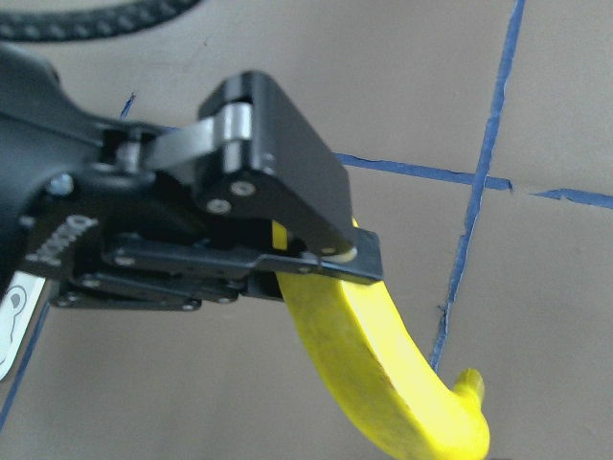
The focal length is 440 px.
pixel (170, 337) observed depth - 0.420m
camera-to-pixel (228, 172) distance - 0.088m
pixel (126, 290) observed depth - 0.127m
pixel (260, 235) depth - 0.119m
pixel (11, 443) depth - 0.447m
